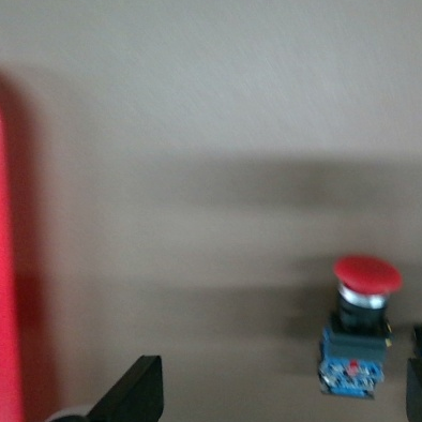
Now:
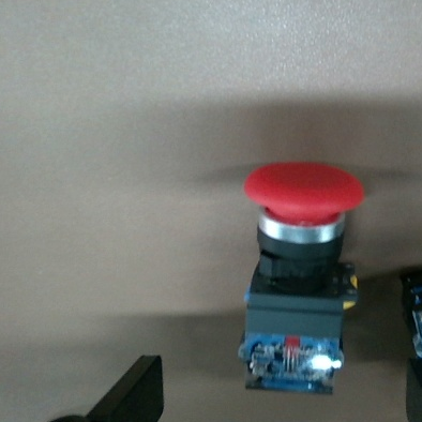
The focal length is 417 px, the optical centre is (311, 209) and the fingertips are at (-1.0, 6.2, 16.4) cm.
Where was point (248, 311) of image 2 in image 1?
[327, 343]
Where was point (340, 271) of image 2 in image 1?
[380, 323]
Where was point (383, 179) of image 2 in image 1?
[408, 268]
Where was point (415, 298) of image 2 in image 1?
out of view
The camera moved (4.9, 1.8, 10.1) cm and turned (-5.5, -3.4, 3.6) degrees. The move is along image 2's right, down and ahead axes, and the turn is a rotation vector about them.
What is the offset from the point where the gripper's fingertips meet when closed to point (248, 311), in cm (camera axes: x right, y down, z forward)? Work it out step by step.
Same point in image 1: (327, 343)
Lens distortion: small
Corrected for the turn = (327, 343) rotated by (5.5, 3.4, -3.6) degrees = (358, 299)
Parallax in x = 358 − 248 = 110 px
Pixels from centre = 358 − 311 = 47 px
Depth = (focal length × move right − pixels from centre × move ahead) / parallax = (417 × 4.9 − 47 × 10.1) / 110 = (2043.3 − 474.7) / 110 = 1568.6 / 110 = 14.3 cm
Right of the camera = (x − centre x) × depth / focal length = (248 − 311) × 14.3 / 417 = -2.2 cm
Down from the camera = (y − centre y) × depth / focal length = (311 − 209) × 14.3 / 417 = 3.5 cm
Offset = (right, down, depth) − fingertips = (-2.2, 3.5, 14.3) − (-1.0, 6.2, 16.4) = (-1.2, -2.7, -2.1) cm
Between the fingers? no
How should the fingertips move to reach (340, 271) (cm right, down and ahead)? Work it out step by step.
Same point in image 1: (380, 323)
Lens distortion: small
Corrected for the turn = (380, 323) rotated by (5.5, 3.4, -3.6) degrees = (410, 277)
Parallax in x = 410 − 340 = 70 px
Pixels from centre = 410 − 311 = 99 px
Depth = (focal length × move right − pixels from centre × move ahead) / parallax = (417 × 4.9 − 99 × 10.1) / 70 = (2043.3 − 999.9) / 70 = 1043.4 / 70 = 14.9 cm
Right of the camera = (x − centre x) × depth / focal length = (340 − 311) × 14.9 / 417 = 1.0 cm
Down from the camera = (y − centre y) × depth / focal length = (271 − 209) × 14.9 / 417 = 2.2 cm
Offset = (right, down, depth) − fingertips = (1.0, 2.2, 14.9) − (-1.0, 6.2, 16.4) = (2.0, -4.0, -1.5) cm
Between the fingers? no
